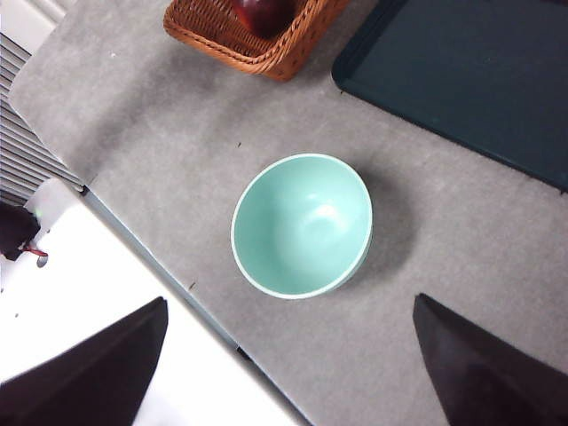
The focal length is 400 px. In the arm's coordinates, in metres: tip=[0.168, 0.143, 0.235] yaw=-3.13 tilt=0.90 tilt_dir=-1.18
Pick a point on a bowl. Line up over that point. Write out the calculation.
Bowl: pixel (303, 224)
Spot straight below the gripper: (408, 364)
Error right in the image: about -0.080 m
Error up in the image: about 0.124 m
Image right, in the arm's axes = (cos(yaw), sin(yaw)) = (cos(-3.13), sin(-3.13)) = (-1.000, -0.012)
Image up, in the arm's axes = (-sin(yaw), cos(yaw)) = (0.012, -1.000)
Move = error right * image right + error up * image up = -0.080 * (-1.000, -0.012) + 0.124 * (0.012, -1.000) = (0.081, -0.123) m
Target = tip + move = (0.168, 0.143) + (0.081, -0.123) = (0.249, 0.020) m
Distance to move = sqrt(0.081^2 + (-0.123)^2) = 0.147 m
Already lined up (within 0.02 m)? 0.147 >= 0.02, so no
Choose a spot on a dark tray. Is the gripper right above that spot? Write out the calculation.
Dark tray: pixel (472, 70)
Spot straight below the gripper: (408, 364)
Error right in the image: about 0.086 m
Error up in the image: about 0.243 m
Image right, in the arm's axes = (cos(yaw), sin(yaw)) = (cos(-3.13), sin(-3.13)) = (-1.000, -0.012)
Image up, in the arm's axes = (-sin(yaw), cos(yaw)) = (0.012, -1.000)
Move = error right * image right + error up * image up = 0.086 * (-1.000, -0.012) + 0.243 * (0.012, -1.000) = (-0.083, -0.244) m
Target = tip + move = (0.168, 0.143) + (-0.083, -0.244) = (0.085, -0.101) m
Distance to move = sqrt((-0.083)^2 + (-0.244)^2) = 0.258 m
Lined up (within 0.02 m)? 0.258 >= 0.02, so no
